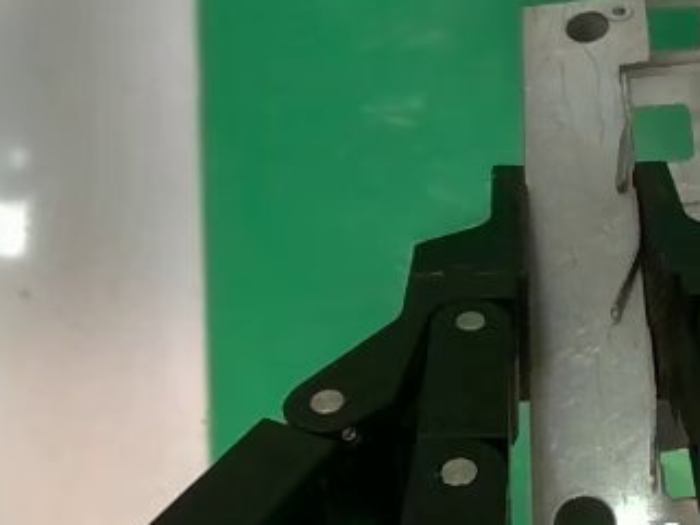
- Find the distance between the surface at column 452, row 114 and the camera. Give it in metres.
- 0.247 m.
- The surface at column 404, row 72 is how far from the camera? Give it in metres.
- 0.258 m.
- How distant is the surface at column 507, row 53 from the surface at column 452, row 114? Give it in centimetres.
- 2.2 cm.
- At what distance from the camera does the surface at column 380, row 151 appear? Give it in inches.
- 10.1 in.
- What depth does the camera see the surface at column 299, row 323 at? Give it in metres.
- 0.263 m.
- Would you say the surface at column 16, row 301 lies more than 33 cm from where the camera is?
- Yes.
